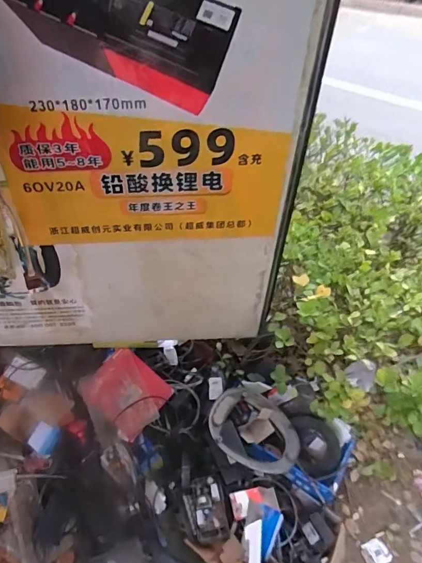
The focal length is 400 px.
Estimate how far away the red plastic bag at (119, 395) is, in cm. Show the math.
Endpoints: (98, 368), (154, 420)
Physical span ≈ 25.1 cm
Span in pixels = √((154 - 98)² + (420 - 368)²) = 76 px
Depth = focal length × physical span / span in pixels = 400 × 25.1 / 76 = 132.1 cm
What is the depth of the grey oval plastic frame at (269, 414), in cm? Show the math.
Endpoints: (218, 396), (290, 469)
Physical span ≈ 29.8 cm
Span in pixels = √((290 - 218)² + (469 - 396)²) = 103 px
Depth = focal length × physical span / span in pixels = 400 × 29.8 / 103 = 115.7 cm
